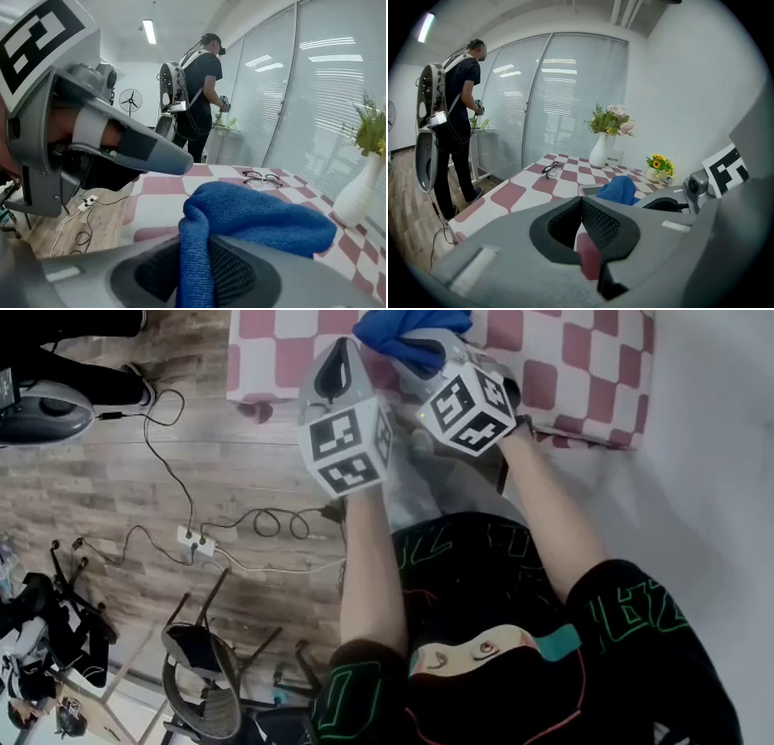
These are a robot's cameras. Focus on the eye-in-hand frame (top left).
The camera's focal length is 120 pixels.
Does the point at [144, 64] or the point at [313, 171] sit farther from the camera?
the point at [144, 64]
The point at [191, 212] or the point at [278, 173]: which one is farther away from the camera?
the point at [278, 173]
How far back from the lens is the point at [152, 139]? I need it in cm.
8.9 cm
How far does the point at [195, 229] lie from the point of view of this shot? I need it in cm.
9.4 cm
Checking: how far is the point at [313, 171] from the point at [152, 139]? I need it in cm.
100.6 cm
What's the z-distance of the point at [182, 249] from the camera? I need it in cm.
8.1 cm
